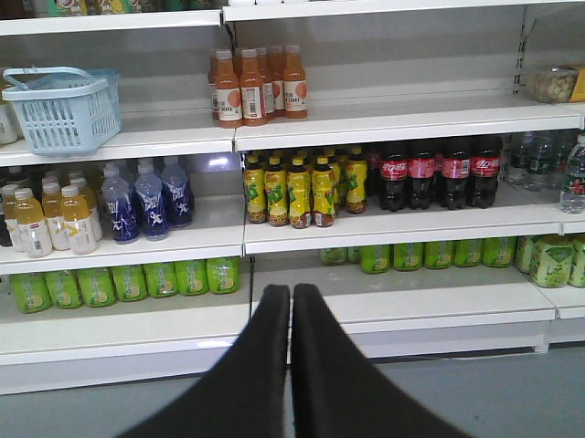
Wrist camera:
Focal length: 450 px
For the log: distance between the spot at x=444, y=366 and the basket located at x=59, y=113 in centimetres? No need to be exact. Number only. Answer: 123
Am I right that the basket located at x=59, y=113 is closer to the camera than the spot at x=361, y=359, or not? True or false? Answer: False
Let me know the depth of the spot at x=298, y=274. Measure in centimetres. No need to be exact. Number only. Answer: 154
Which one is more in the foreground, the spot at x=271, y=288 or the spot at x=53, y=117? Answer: spot at x=271, y=288
